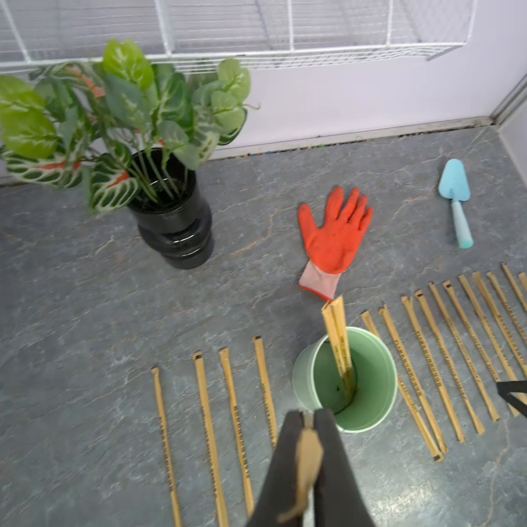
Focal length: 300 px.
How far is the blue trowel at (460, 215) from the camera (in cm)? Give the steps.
True size ≈ 19.5 cm
Edges: (447, 161), (468, 247)
Size in pixels = √((468 - 447)² + (247 - 161)²) = 89 px
Distance = focal length · true size / size in pixels = 300 · 19.5 / 89 = 65.7 cm
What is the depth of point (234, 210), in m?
0.559
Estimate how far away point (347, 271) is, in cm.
55.3
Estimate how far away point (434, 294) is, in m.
0.564
